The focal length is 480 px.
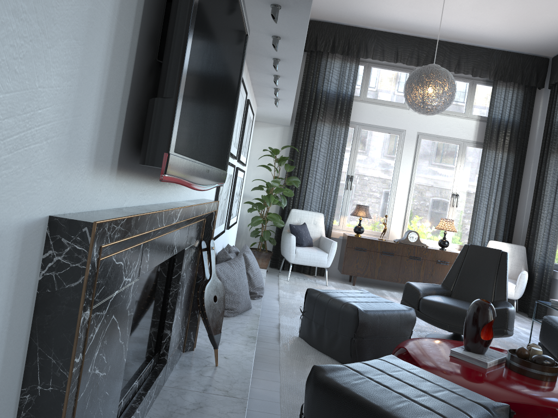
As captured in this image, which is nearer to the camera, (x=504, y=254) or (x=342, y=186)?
(x=504, y=254)

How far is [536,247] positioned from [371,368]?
4900mm

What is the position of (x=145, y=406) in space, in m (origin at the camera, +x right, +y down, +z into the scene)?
(-0.47, 0.76, 1.69)

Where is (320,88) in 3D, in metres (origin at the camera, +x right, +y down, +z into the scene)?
(0.54, -1.32, 6.30)

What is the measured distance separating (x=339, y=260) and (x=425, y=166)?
67.2 inches

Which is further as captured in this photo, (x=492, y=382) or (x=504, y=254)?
(x=504, y=254)

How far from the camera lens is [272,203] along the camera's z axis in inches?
223

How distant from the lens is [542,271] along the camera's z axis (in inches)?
224

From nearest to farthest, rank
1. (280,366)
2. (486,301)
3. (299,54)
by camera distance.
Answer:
1. (486,301)
2. (280,366)
3. (299,54)

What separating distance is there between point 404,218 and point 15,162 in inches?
241

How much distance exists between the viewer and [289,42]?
2.84m

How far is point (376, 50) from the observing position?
6.26 meters

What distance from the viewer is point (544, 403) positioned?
2.14 m

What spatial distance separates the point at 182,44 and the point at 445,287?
377cm

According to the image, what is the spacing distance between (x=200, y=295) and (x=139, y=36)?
1415 millimetres

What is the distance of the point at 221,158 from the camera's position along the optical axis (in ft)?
6.51

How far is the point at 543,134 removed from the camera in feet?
20.4

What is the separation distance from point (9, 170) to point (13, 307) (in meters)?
0.22

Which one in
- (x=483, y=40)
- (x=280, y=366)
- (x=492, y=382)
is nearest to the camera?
(x=492, y=382)

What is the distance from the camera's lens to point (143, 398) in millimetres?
1635

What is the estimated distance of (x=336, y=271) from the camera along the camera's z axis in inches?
253

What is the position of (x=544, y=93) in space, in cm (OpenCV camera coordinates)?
(354, -128, 644)

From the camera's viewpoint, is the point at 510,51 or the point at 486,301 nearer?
the point at 486,301
